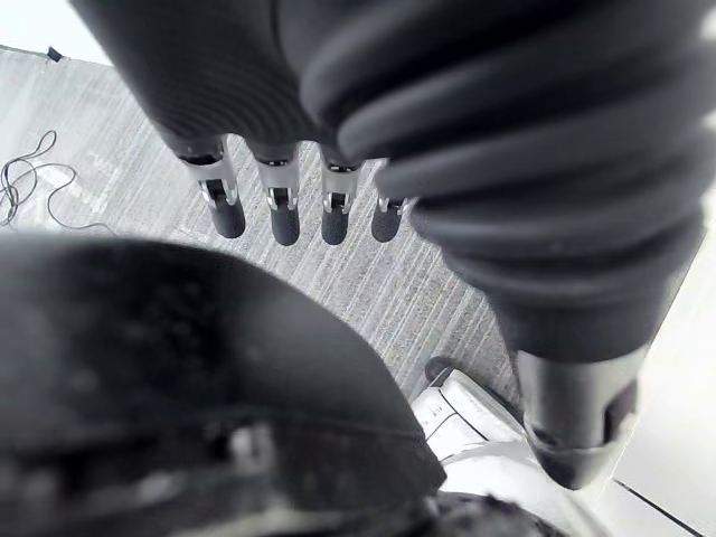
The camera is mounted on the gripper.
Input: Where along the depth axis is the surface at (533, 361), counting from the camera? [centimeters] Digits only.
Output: 8.4
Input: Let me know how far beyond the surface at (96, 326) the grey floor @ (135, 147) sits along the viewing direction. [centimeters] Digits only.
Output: 96.9
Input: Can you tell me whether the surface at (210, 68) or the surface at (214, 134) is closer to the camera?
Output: surface at (210, 68)
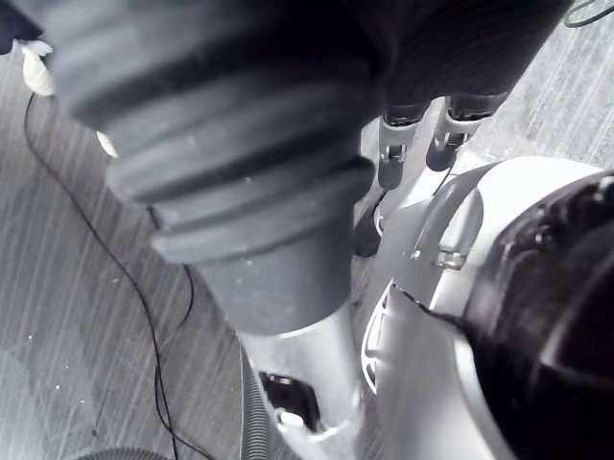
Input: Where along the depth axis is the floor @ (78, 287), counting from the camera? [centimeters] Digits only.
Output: 81.4
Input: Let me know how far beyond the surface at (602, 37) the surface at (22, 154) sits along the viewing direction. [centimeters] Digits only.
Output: 30.6
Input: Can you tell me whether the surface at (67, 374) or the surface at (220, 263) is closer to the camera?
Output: surface at (220, 263)
